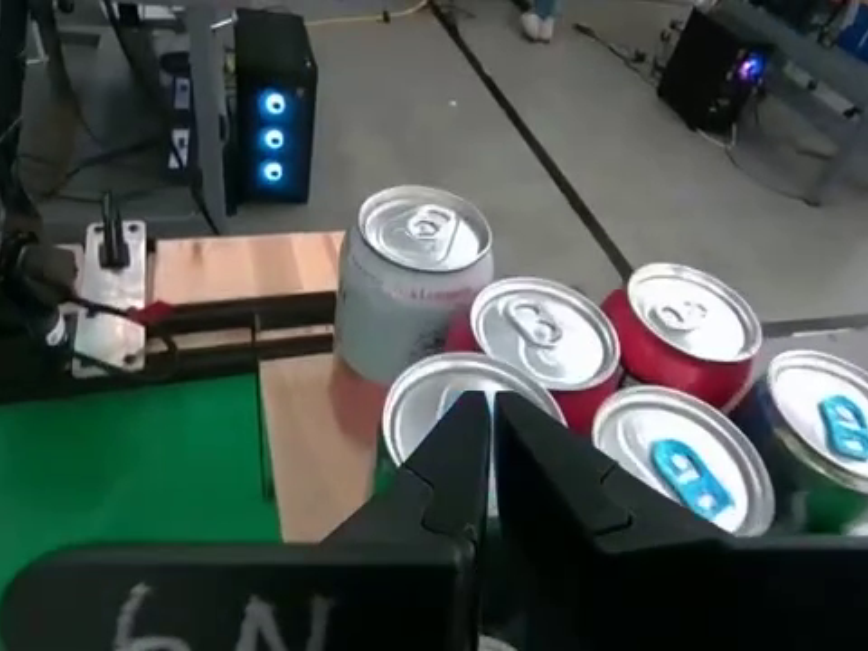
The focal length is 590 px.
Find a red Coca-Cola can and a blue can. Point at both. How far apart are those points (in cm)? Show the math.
Red Coca-Cola can: pixel (688, 326), depth ≈ 22.0 cm
Blue can: pixel (836, 433), depth ≈ 18.0 cm
Gap in the image plane ≈ 4.4 cm
Depth gap = 22.0 - 18.0 = 4.0 cm
Straight-line distance = sqrt(gap in the image plane^2 + depth gap^2) = sqrt(4.4^2 + 4.0^2) = 5.9 cm
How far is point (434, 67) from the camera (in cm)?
305.6
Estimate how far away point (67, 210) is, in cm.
164.6
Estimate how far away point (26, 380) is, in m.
0.432
